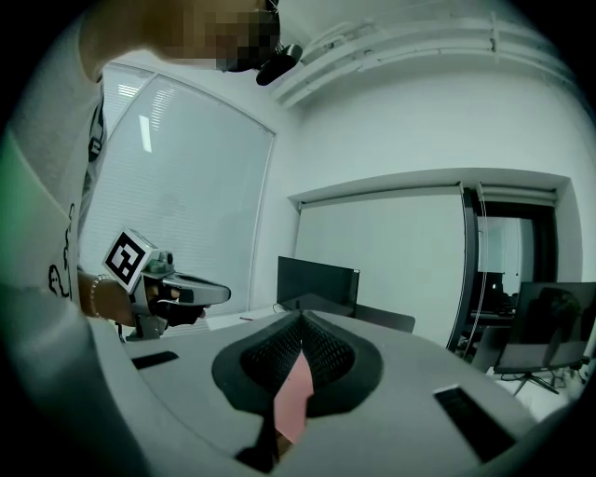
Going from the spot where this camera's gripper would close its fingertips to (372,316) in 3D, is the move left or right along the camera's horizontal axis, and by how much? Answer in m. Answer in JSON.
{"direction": "right", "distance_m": 0.389}

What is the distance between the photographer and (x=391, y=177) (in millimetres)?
762

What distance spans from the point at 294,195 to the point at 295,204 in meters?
0.242

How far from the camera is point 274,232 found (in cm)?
133.0

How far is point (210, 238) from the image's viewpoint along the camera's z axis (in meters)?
0.928

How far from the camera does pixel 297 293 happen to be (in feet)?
3.036

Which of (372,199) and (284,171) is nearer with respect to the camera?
(372,199)

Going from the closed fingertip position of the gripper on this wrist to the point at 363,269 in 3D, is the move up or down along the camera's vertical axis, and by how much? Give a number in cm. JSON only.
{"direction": "down", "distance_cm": 17.0}

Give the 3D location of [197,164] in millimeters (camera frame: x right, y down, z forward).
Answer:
(-733, -538, 824)

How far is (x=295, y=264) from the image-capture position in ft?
3.120

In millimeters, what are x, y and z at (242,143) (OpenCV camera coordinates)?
(-502, -852, 1067)

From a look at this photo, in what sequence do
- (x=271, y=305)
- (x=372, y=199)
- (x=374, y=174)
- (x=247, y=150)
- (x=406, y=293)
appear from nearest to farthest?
1. (x=406, y=293)
2. (x=374, y=174)
3. (x=372, y=199)
4. (x=247, y=150)
5. (x=271, y=305)

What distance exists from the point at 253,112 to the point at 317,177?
97.8cm

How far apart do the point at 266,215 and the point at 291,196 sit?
0.306 meters

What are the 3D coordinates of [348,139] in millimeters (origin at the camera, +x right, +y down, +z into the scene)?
(431, -857, 1032)

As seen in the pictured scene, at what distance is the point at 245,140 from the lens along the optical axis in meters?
1.083

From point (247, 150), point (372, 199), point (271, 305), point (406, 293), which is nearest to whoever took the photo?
point (406, 293)

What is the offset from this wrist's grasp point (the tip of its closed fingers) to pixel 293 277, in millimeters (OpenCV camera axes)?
(-28, 219, 856)

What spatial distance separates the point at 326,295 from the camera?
0.724m

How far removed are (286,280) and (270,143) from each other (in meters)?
1.339

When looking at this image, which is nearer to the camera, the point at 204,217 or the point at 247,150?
the point at 204,217

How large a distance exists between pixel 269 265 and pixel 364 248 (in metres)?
0.840

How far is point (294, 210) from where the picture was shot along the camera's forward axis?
1505 millimetres

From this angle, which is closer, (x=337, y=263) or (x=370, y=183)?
(x=370, y=183)

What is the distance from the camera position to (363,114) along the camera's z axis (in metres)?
0.968

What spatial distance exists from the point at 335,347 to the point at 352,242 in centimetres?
103.2

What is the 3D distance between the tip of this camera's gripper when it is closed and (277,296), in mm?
1129
